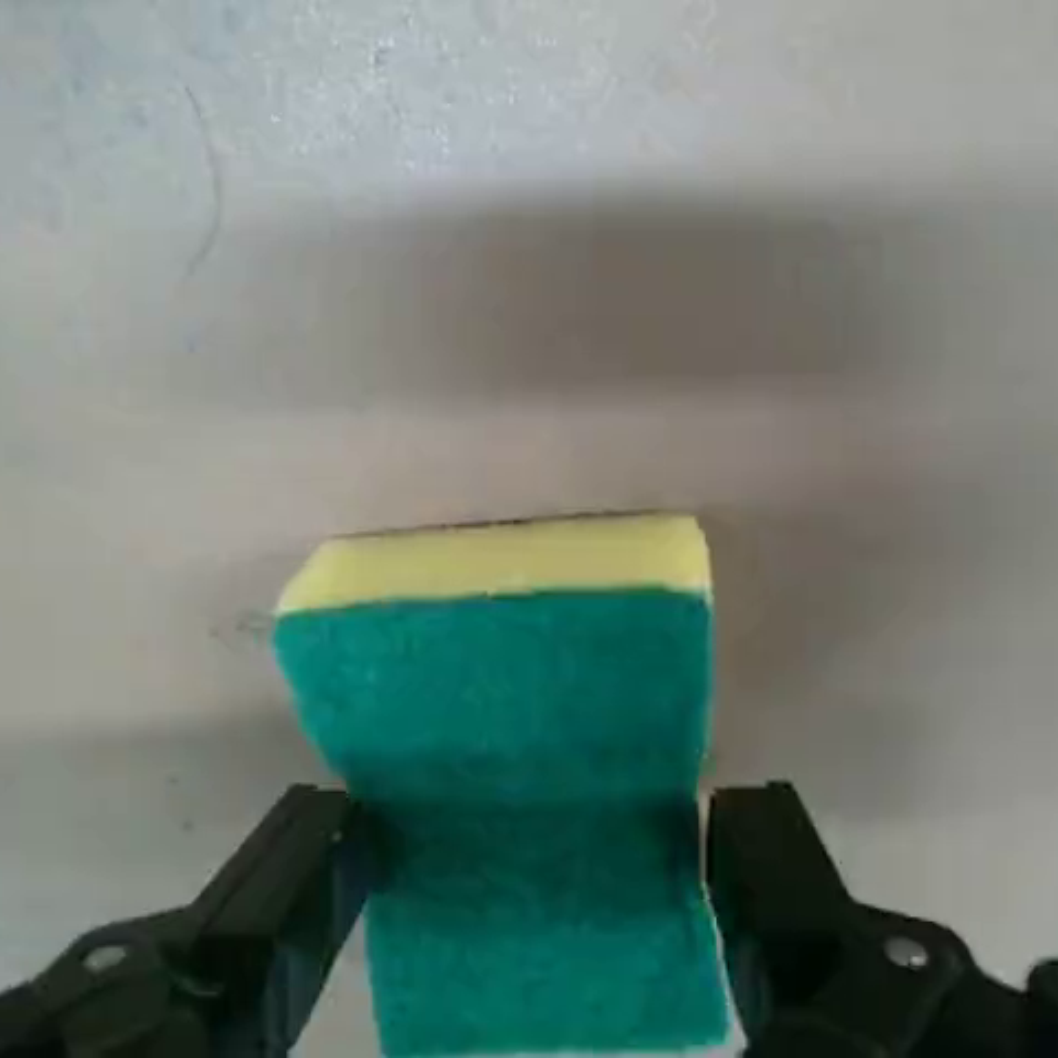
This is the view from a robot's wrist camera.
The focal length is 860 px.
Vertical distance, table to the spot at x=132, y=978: 0.077 metres
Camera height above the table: 0.141 metres
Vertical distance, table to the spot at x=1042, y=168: 0.000 metres
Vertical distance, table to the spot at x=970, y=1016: 0.079 metres
